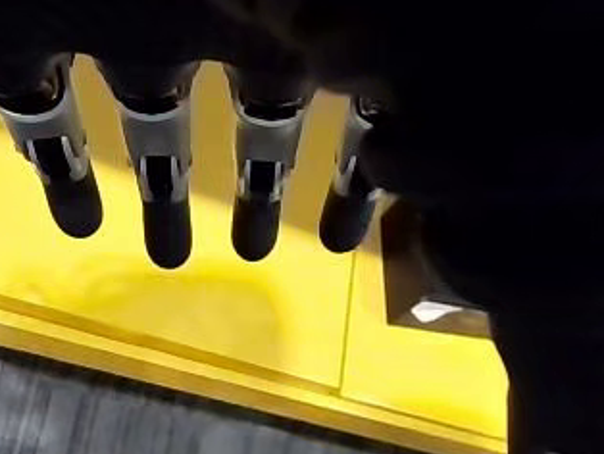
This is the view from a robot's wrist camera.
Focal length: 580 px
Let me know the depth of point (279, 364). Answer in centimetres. 42.2
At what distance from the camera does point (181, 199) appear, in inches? 6.7
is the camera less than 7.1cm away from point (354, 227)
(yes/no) no
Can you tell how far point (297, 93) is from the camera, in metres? 0.115
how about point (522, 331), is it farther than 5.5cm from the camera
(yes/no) yes
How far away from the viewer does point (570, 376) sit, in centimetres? 6.9
